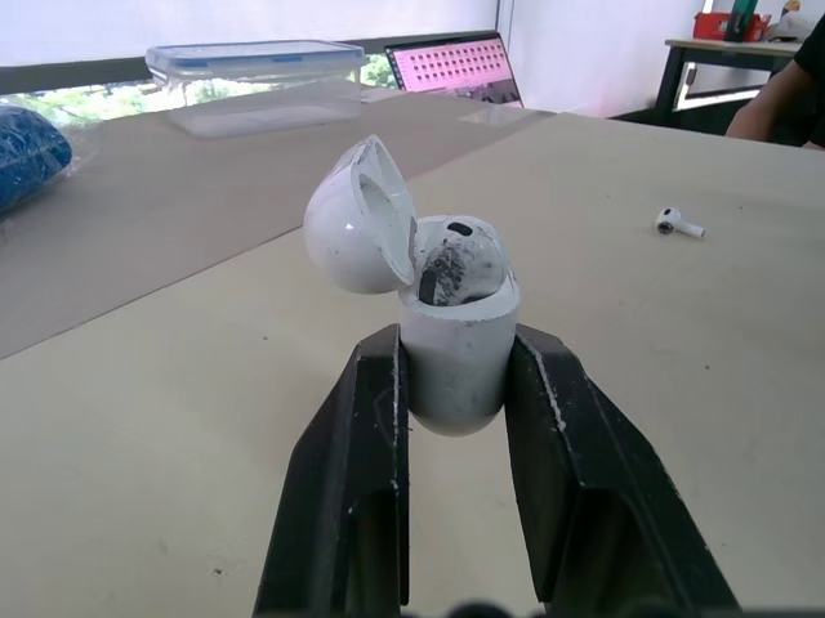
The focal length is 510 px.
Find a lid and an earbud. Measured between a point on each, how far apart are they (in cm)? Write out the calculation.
Lid: pixel (359, 219), depth ≈ 7.0 cm
Earbud: pixel (465, 267), depth ≈ 8.6 cm
Gap across the image ≈ 1.7 cm
Depth gap = 8.6 − 7.0 = 1.6 cm
Straight-line distance = √(gap across the image² + depth gap²) = √(1.7² + 1.6²) = 2.3 cm
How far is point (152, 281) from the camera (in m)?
0.243
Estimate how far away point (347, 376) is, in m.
0.076
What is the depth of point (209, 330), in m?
0.212
